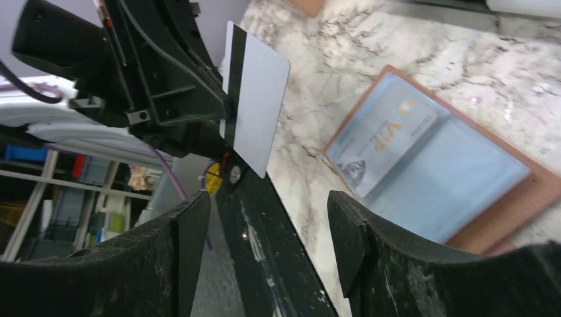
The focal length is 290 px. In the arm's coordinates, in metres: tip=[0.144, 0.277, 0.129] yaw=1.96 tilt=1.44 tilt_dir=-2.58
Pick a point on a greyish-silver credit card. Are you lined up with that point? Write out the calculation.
Greyish-silver credit card: at (394, 118)
Going straight down, the gripper lands at: (400, 228)
Gap right in the image: about 0.023 m (as if seen from straight overhead; perspective puts the point's pixel left of the landing spot)
Gap up in the image: about 0.080 m
Image right, in the arm's axes = (cos(yaw), sin(yaw)) = (cos(1.96), sin(1.96)) = (-0.379, 0.925)
Image up, in the arm's axes = (-sin(yaw), cos(yaw)) = (-0.925, -0.379)
Move = gap right * image right + gap up * image up = 0.023 * (-0.379, 0.925) + 0.080 * (-0.925, -0.379) = (-0.083, -0.009) m
Goal = tip + move = (0.144, 0.277) + (-0.083, -0.009) = (0.061, 0.268) m
Length of the move = sqrt((-0.083)^2 + (-0.009)^2) = 0.083 m
Lined up (within 0.02 m)? 0.083 >= 0.02, so no
